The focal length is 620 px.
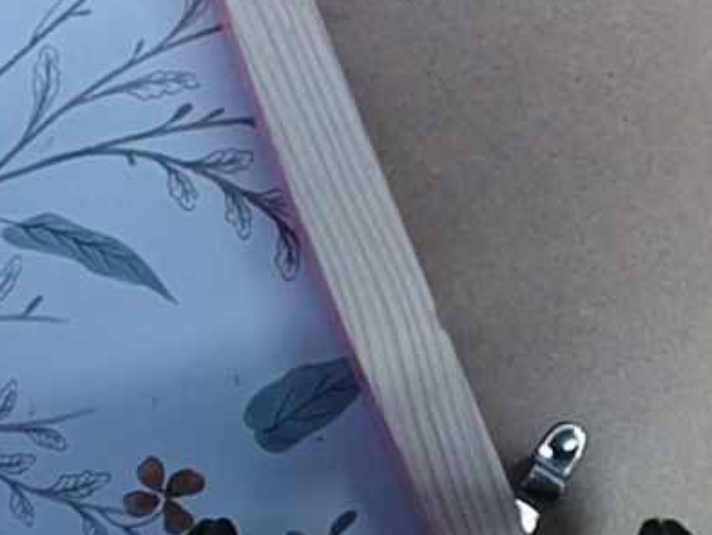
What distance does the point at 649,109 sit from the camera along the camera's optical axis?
0.385 ft

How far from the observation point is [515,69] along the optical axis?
0.115m

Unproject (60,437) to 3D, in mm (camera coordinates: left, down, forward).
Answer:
(55, 31, 103)

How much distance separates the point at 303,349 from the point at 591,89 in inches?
3.03

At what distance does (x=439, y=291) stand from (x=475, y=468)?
3.2 centimetres

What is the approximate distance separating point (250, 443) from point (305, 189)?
0.046m

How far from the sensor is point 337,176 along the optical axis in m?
0.100

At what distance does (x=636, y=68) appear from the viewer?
0.118 metres

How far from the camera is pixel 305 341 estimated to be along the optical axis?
11.1 centimetres

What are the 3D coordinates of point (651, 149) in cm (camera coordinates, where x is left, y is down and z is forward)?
(-6.1, -2.5, 11.7)

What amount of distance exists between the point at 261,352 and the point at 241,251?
0.060ft

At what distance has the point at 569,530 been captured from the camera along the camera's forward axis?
0.109 metres

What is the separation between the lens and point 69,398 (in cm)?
10.4

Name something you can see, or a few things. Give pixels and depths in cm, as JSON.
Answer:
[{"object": "small metal turn clip", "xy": [548, 474], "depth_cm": 10.9}]

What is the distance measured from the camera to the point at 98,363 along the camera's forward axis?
0.105 metres
